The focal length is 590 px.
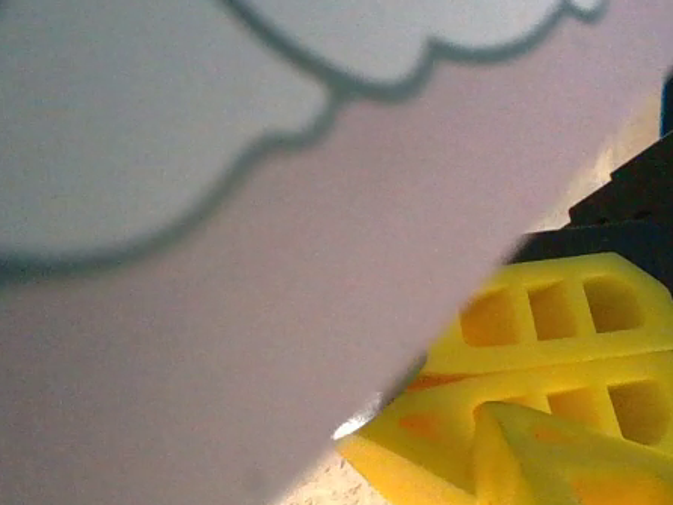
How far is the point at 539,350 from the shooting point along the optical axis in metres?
0.10

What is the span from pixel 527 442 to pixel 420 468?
0.073 ft

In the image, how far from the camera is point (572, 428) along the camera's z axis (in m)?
0.08

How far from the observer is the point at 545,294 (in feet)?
0.35

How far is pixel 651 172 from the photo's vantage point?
131 mm

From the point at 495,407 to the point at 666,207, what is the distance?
0.07 m

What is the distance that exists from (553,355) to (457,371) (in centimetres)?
1.7

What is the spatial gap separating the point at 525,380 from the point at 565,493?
0.03 metres

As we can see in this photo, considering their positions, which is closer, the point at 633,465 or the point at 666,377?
the point at 633,465

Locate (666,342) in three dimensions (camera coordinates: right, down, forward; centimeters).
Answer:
(5.8, 1.6, 10.1)

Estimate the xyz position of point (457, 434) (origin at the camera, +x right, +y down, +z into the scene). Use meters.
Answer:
(0.019, 0.029, 0.093)

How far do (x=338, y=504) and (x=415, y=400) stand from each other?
0.391ft

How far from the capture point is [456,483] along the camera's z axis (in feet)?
0.30

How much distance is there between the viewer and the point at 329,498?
0.19m

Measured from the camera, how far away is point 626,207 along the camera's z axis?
0.14 metres

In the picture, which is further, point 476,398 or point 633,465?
point 476,398

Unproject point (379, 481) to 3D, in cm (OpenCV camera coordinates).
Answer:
(0.8, 4.0, 10.5)

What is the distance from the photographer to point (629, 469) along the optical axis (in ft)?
0.23

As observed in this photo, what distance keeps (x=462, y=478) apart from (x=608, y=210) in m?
0.08

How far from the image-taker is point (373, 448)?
3.76 inches
